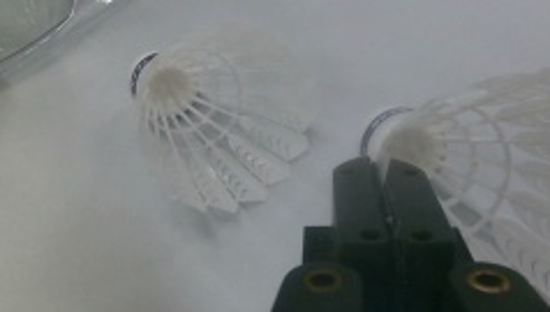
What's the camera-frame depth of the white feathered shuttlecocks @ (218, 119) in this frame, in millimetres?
203 mm

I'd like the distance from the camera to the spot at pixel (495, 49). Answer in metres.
0.187 m

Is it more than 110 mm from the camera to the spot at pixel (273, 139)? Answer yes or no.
Yes

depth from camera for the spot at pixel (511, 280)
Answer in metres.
0.067 m

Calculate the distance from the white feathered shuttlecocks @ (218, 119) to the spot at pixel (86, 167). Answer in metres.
0.061 m

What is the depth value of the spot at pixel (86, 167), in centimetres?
21.9 cm

